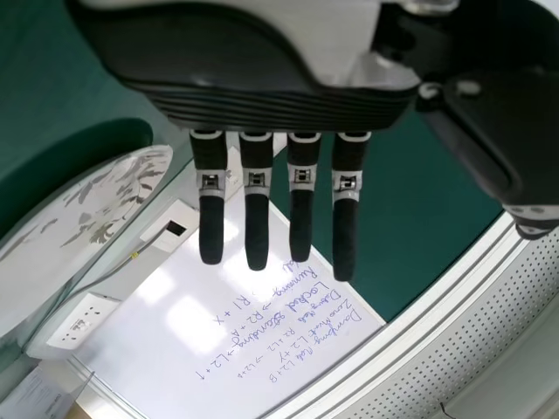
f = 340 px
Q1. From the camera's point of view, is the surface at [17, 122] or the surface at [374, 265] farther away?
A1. The surface at [374, 265]

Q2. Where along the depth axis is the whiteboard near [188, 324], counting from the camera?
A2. Approximately 691 mm

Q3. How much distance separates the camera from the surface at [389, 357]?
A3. Approximately 711 mm

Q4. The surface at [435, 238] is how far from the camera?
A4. Approximately 672 mm

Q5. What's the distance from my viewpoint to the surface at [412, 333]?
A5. Approximately 701 mm

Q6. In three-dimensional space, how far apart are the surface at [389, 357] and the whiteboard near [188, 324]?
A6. Approximately 459 mm

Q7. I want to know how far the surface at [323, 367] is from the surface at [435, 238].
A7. Approximately 384 mm

